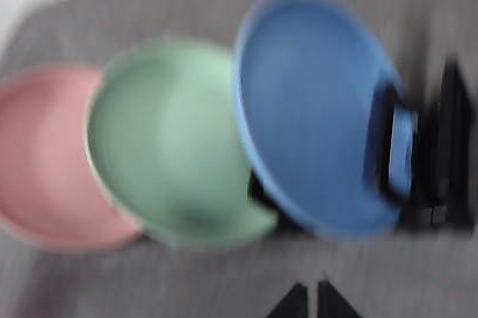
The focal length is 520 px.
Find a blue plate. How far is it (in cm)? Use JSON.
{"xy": [314, 72], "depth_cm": 40.9}
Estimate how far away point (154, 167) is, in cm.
46.5
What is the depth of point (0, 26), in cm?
94.5
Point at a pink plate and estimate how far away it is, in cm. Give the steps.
Position in the image: (26, 152)
Edge pixels: (22, 73), (66, 250)
Size in pixels = √((66 - 22)² + (250 - 73)²) = 182 px
Physical size ≈ 19.0 cm
Depth = focal length × physical size / size in pixels = 520 × 19.0 / 182 = 54.3 cm
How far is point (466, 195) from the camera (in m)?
0.42
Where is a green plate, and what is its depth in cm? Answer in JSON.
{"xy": [167, 159], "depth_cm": 47.6}
